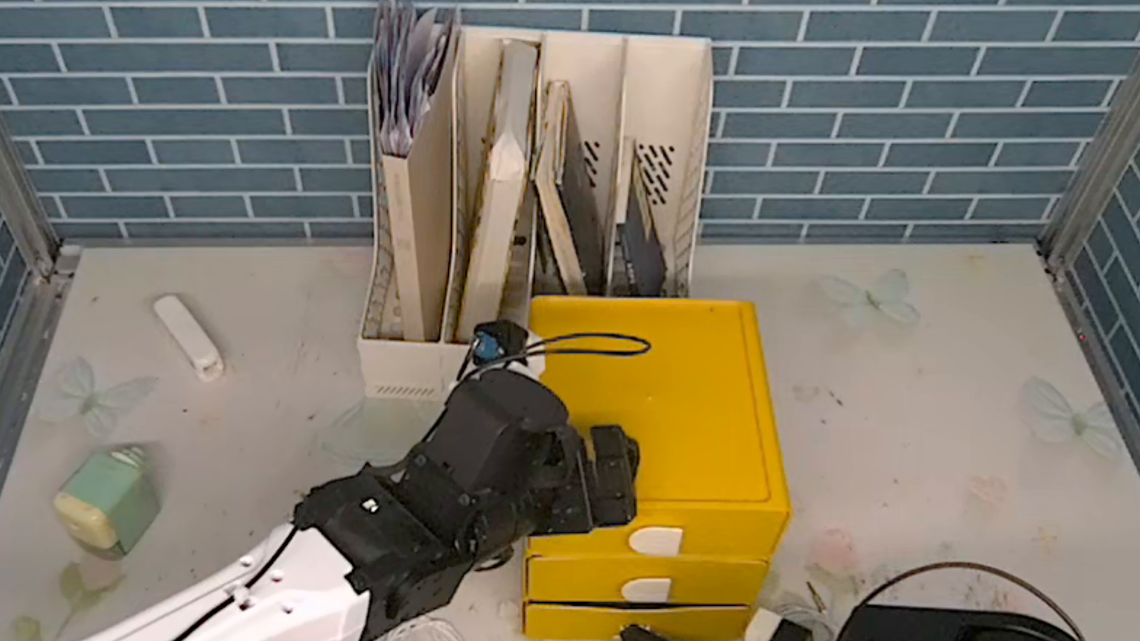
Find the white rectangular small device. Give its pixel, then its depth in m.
(205, 361), 1.095 m
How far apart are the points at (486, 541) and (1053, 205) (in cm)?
92.4
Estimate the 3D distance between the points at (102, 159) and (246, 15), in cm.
26.3
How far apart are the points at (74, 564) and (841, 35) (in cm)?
88.9
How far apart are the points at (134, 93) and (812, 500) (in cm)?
80.1
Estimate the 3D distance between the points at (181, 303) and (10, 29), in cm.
31.3
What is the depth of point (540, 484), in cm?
70.1
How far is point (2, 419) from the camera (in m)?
1.121
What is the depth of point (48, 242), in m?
1.250
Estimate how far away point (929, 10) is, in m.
1.044
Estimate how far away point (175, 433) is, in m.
1.078
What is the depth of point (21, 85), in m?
1.109
